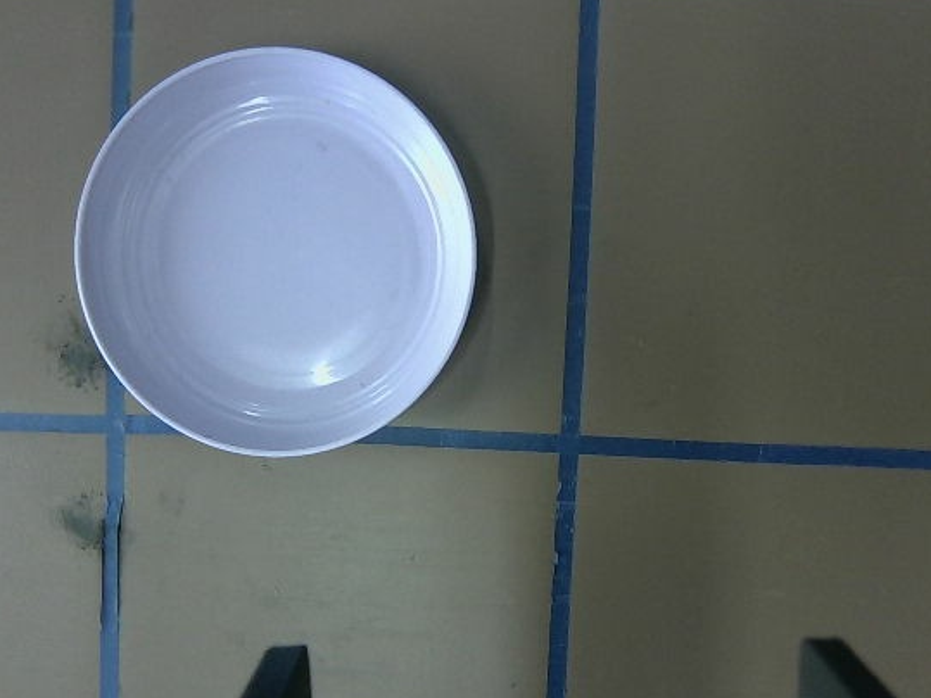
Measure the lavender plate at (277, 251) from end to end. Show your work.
True span ≈ 20.1 cm
Edges: (275, 47), (275, 456)
Apparent span = 456 - 47 = 409 px
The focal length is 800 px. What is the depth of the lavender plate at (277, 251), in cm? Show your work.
Distance from the camera = focal length · true span / apparent span = 800 · 20.1 / 409 = 39.3 cm
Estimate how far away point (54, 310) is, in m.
0.424
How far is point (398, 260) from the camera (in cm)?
41.3
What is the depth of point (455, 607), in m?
0.423
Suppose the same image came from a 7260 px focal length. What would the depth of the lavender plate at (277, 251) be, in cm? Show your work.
Distance from the camera = focal length · true span / apparent span = 7260 · 20.1 / 409 = 356.8 cm
